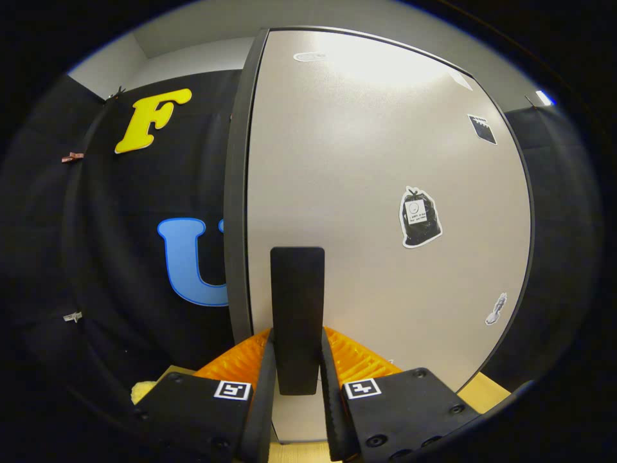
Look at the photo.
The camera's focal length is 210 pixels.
I'd like the distance from the camera to point <174, 331>.
a) 11.2 centimeters
b) 51.4 centimeters
c) 18.6 centimeters
d) 30.9 centimeters
b

If you measured straight from point <174, 331> to point <136, 322> with a ruler, what would you get?
a) 51.7 centimeters
b) 34.7 centimeters
c) 15.7 centimeters
d) 23.4 centimeters
c

From this vantage point, how far off is point <136, 322>?
a) 286.6 centimeters
b) 157.3 centimeters
c) 47.4 centimeters
d) 86.4 centimeters
c

Does point <369, 200> lie beyond 30 centimeters of the camera?
a) No
b) Yes
a

If I'm looking through this camera, how far away is point <135, 290>?
a) 79.0 centimeters
b) 29.5 centimeters
c) 48.3 centimeters
d) 129.3 centimeters
c

I want to know how far point <426, 262> is from the camera.
a) 22.9 centimeters
b) 50.9 centimeters
c) 15.4 centimeters
d) 34.1 centimeters
c

